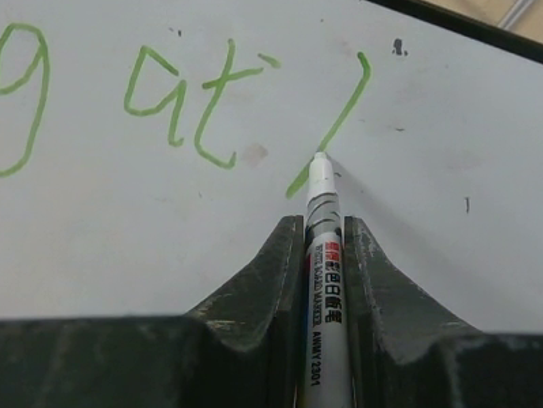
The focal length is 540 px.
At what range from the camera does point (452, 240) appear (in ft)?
0.536

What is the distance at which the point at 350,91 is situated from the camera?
0.501 ft

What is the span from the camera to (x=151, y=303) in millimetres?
210

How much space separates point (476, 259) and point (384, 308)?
9.1 cm

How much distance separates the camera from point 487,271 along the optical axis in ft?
0.538

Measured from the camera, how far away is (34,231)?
8.45 inches

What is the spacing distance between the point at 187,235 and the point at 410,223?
7.9 centimetres

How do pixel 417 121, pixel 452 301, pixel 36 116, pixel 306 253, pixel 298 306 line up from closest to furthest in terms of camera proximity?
pixel 298 306, pixel 306 253, pixel 417 121, pixel 452 301, pixel 36 116

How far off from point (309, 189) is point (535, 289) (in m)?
0.078

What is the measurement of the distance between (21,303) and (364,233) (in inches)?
6.41

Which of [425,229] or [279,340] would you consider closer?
[279,340]

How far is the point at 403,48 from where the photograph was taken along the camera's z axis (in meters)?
0.142

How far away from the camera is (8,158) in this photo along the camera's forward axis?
204 mm

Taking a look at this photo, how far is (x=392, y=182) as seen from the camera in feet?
0.530

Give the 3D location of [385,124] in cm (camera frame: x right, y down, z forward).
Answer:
(3.4, -2.3, 15.4)

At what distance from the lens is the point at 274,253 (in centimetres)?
11.5

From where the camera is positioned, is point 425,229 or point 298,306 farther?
point 425,229

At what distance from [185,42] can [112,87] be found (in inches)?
1.26

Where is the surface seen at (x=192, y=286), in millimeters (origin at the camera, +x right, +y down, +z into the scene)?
(-28, 30, 202)

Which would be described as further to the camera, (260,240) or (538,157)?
(260,240)

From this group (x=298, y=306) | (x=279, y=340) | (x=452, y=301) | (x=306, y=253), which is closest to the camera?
(x=279, y=340)

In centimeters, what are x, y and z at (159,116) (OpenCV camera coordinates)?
(-3.6, -2.9, 17.7)

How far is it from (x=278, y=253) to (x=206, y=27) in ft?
0.258
